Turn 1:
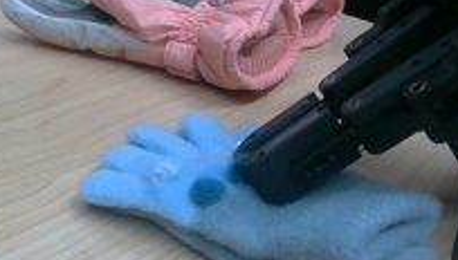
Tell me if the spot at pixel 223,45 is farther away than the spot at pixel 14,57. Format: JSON {"result": false}
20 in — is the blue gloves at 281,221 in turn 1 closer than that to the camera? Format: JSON {"result": true}
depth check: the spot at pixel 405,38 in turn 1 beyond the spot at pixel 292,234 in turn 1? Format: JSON {"result": true}
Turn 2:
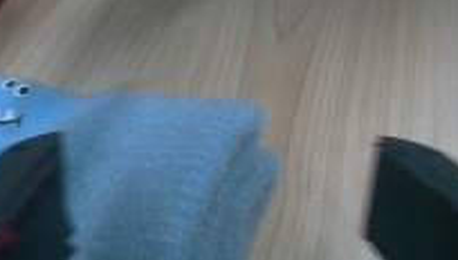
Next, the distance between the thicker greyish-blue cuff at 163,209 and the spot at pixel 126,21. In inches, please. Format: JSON {"result_in": 4.4}
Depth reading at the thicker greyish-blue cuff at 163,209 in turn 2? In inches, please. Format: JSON {"result_in": 4.4}
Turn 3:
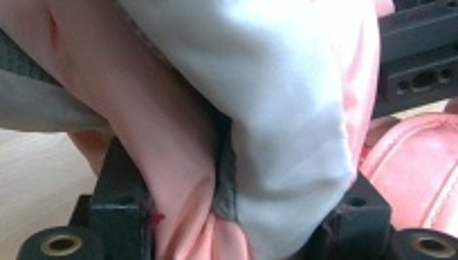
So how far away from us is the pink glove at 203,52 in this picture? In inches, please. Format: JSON {"result_in": 2.6}
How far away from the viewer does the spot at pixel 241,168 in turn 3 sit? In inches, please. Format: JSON {"result_in": 3.1}
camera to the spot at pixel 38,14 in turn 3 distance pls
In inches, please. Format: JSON {"result_in": 3.2}
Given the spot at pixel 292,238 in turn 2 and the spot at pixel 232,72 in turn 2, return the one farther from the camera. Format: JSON {"result": "spot at pixel 232,72 in turn 2"}
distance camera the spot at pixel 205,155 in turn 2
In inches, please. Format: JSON {"result_in": 4.7}
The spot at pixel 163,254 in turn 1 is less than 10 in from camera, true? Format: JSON {"result": true}
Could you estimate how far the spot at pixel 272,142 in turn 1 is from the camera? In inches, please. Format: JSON {"result_in": 7.1}
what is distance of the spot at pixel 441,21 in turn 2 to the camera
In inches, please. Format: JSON {"result_in": 7.3}
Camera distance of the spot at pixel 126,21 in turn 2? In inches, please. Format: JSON {"result_in": 7.9}
